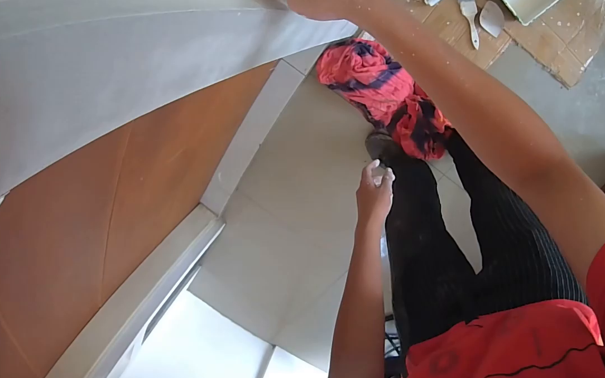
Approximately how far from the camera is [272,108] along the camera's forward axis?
117.4 cm

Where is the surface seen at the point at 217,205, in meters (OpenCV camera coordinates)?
(-0.370, 0.075, 1.465)

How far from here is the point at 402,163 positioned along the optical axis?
1.059 m

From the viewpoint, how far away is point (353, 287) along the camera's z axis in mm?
469

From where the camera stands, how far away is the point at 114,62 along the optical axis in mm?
171

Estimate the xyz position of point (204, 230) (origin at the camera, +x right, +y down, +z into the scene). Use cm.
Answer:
(-42.1, 18.0, 142.4)

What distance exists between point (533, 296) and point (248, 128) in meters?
1.050

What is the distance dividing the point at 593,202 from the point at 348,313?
32.8cm

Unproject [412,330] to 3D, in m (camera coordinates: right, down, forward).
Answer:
(0.171, 0.240, 0.516)

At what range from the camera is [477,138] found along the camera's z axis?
27.8cm

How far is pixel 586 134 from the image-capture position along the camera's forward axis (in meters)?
0.896

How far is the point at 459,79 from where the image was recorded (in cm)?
25.3

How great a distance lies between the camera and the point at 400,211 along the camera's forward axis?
82.7 cm

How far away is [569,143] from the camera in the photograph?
946 millimetres
